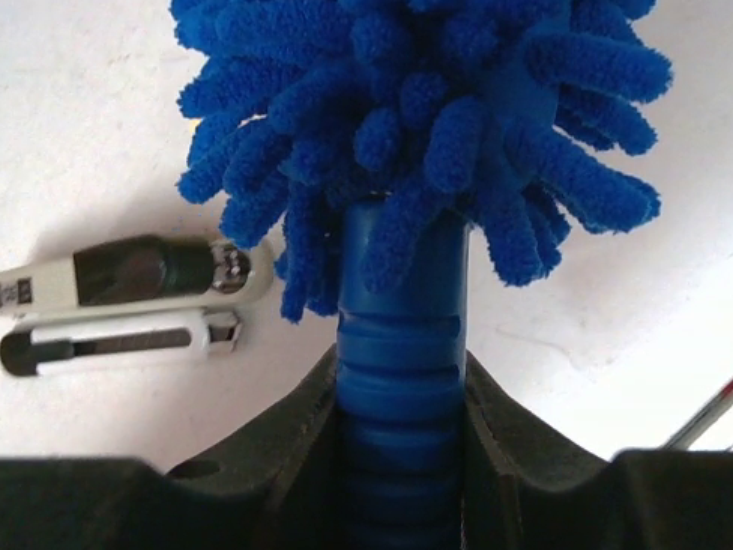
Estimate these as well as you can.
How far is the surface at (409, 65) from the surface at (257, 340)? Answer: The surface at (409, 65) and the surface at (257, 340) are 21.8cm apart.
How far from the surface at (452, 80) is the surface at (535, 178)? Answer: As the crow flies, the surface at (535, 178) to the surface at (452, 80) is 2.1cm.
Taking depth into account, what's the distance between the surface at (691, 317) and the surface at (359, 412)? Answer: The direct distance between the surface at (691, 317) and the surface at (359, 412) works out to 16.5cm.
How far back is the surface at (691, 317) relative to the surface at (359, 412), as seen by the camera? Answer: From the viewpoint, the surface at (691, 317) is farther than the surface at (359, 412) by approximately 10.7cm.
is the camera less than 5.4cm away from the surface at (422, 304)
True or false? Answer: False.
Along the viewing direction, how far away is the surface at (535, 178)? Answer: Seen from the camera, the surface at (535, 178) lies at a depth of 9.8cm.
How far from the camera would you say the surface at (257, 340) is? Answer: The surface at (257, 340) sits 29.5cm from the camera.
